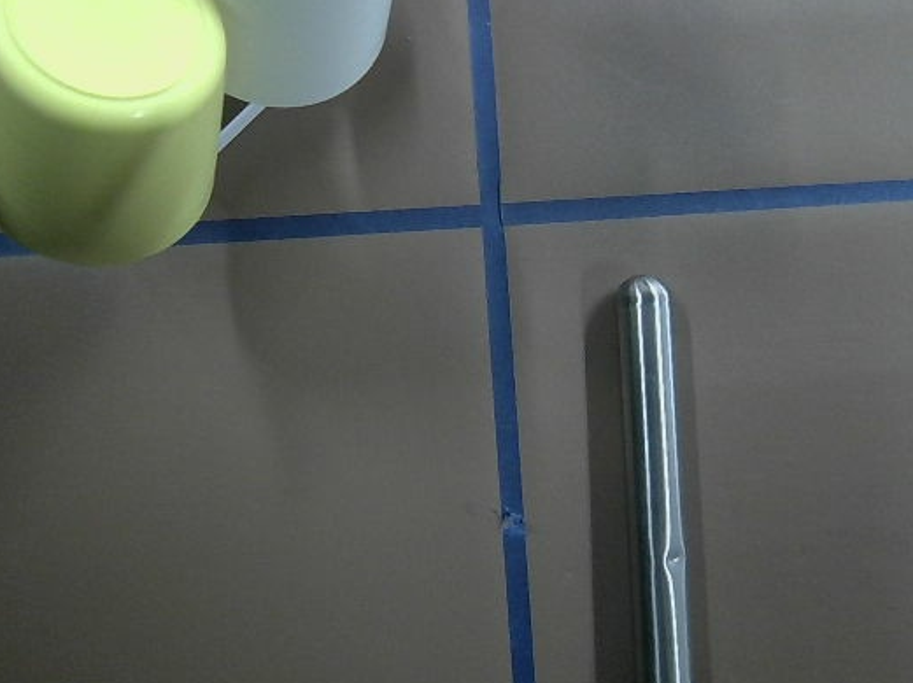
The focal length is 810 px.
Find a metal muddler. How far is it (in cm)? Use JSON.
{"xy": [644, 300], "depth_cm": 34.6}
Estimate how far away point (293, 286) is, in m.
0.347
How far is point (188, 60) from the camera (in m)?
0.203
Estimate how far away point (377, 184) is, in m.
0.350
